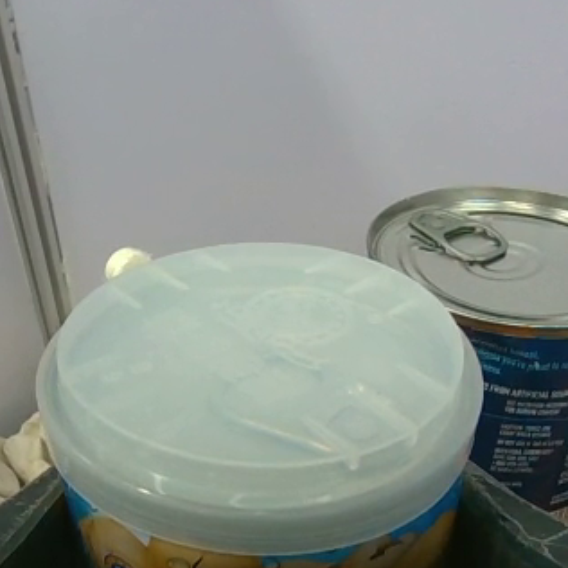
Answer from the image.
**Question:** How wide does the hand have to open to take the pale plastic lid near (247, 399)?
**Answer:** around 6.2 cm

